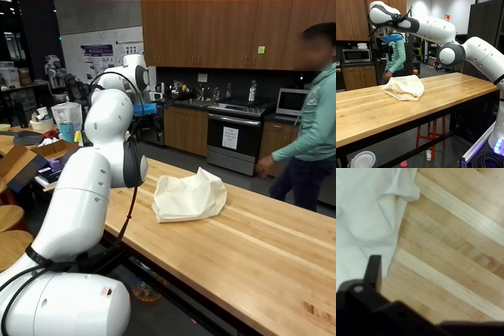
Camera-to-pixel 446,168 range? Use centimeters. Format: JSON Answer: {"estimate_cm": 39.4}
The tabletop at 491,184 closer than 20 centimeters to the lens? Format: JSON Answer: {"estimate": false}
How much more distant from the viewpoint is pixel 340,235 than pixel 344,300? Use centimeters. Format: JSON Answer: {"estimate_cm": 31.0}
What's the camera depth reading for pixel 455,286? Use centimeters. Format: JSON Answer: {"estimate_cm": 48.4}
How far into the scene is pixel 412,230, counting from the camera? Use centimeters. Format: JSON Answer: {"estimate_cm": 44.0}
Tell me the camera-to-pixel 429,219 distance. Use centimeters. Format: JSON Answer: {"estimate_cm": 43.0}
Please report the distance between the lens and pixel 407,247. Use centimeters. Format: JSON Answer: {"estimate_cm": 45.6}
